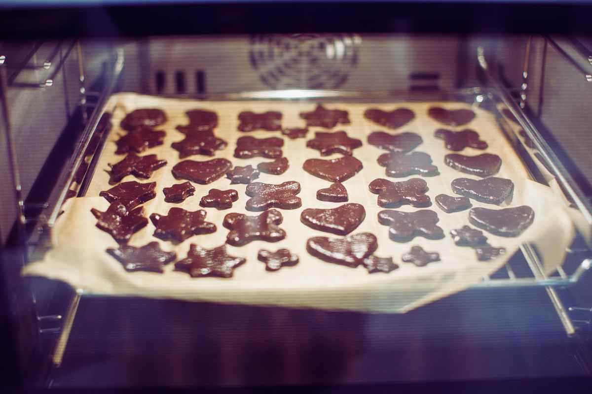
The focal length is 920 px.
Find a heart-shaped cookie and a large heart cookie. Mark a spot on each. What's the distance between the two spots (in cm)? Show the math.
Heart-shaped cookie: pixel (502, 219), depth ≈ 84.8 cm
Large heart cookie: pixel (343, 248), depth ≈ 80.9 cm
Offset across the image ≈ 15.1 cm
Depth offset = 84.8 - 80.9 = 3.9 cm
Straight-line distance = √(offset across the image² + depth offset²) = √(15.1² + 3.9²) = 15.6 cm
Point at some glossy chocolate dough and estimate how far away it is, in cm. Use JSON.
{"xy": [209, 262], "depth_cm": 79.2}
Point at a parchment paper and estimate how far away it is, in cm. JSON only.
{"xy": [310, 271], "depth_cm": 79.1}
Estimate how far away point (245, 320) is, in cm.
77.6
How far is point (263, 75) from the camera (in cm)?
99.9
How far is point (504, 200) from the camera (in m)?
0.894
